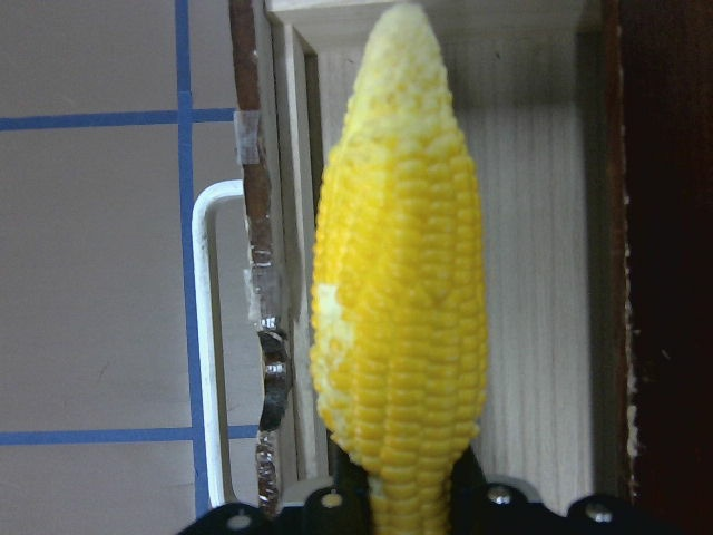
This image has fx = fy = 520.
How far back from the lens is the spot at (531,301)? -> 26.7 centimetres
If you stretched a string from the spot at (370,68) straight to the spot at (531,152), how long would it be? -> 16.4 centimetres
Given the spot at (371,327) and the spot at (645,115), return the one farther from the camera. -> The spot at (645,115)
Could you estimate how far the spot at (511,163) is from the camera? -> 26.5 centimetres
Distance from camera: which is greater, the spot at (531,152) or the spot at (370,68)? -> The spot at (531,152)
